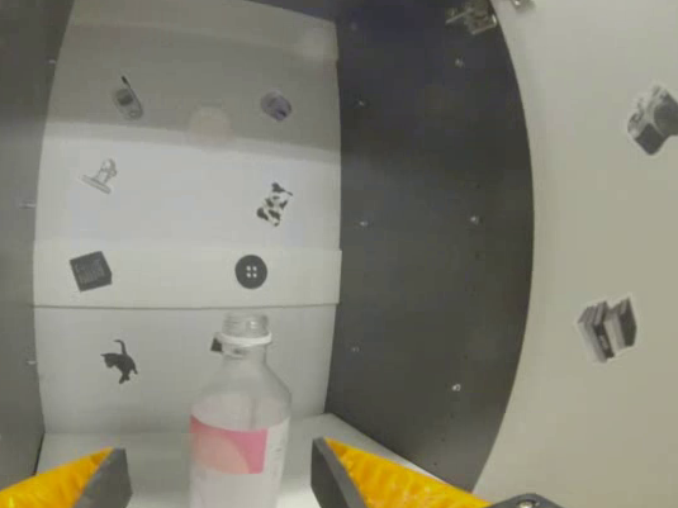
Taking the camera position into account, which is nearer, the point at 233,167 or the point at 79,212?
the point at 79,212

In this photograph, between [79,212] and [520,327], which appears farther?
[79,212]

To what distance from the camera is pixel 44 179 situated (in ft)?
1.078

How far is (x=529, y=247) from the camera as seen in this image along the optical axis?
0.294 metres

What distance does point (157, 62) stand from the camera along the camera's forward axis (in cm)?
38.7

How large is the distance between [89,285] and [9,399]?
0.581ft

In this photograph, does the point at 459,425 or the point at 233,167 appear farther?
the point at 233,167

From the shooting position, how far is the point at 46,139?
0.326m

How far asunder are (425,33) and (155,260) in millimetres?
405

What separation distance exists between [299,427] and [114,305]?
27.9cm

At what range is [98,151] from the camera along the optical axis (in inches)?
14.12

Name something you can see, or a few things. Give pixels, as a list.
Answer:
- cabinet door [665,202]

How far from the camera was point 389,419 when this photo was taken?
42.0cm

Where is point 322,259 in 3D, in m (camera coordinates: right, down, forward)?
(-0.020, 0.007, 0.500)

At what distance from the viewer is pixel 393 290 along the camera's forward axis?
43.3 centimetres

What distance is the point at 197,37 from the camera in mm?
409

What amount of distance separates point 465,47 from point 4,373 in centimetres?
49.9

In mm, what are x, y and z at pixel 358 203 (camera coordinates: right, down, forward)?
(25, -69, 488)
